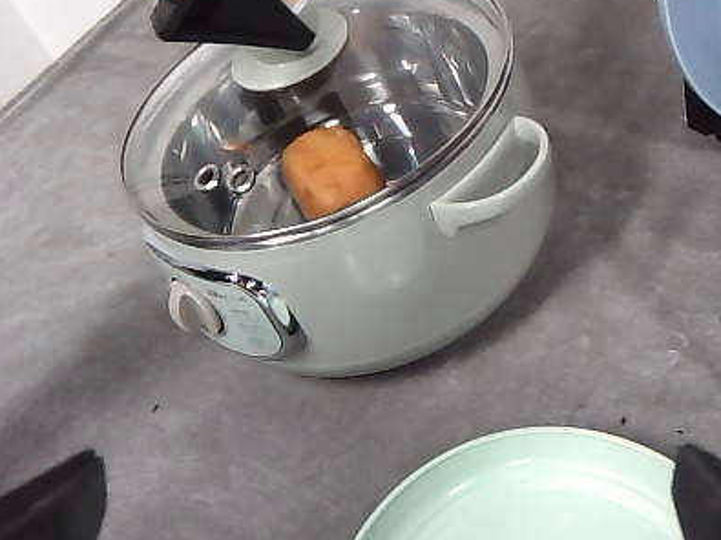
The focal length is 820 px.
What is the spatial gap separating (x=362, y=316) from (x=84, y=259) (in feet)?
1.114

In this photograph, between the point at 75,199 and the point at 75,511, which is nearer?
the point at 75,511

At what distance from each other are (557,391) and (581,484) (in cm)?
6.4

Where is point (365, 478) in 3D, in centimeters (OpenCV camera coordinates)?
(0.3, 11.6, 45.9)

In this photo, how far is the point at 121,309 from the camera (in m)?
0.630

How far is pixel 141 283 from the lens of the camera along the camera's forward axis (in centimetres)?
64.2

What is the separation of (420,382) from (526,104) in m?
0.171

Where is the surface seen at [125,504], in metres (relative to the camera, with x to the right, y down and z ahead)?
(-0.142, 0.142, 0.507)

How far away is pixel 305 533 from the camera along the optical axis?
0.449 m

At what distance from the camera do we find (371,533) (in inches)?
15.94

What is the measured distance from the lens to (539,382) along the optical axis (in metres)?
0.460

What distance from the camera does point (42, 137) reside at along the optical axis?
0.852 m

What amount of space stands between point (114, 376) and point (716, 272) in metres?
0.401

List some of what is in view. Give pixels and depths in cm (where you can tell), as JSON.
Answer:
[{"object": "potato", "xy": [334, 170], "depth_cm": 49.1}, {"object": "glass lid", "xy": [322, 88]}]

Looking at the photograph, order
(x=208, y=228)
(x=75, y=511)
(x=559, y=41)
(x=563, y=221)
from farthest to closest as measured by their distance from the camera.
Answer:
1. (x=559, y=41)
2. (x=563, y=221)
3. (x=208, y=228)
4. (x=75, y=511)

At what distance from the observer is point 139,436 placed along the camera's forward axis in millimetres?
540

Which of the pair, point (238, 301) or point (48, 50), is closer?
point (238, 301)

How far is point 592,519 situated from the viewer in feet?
1.283
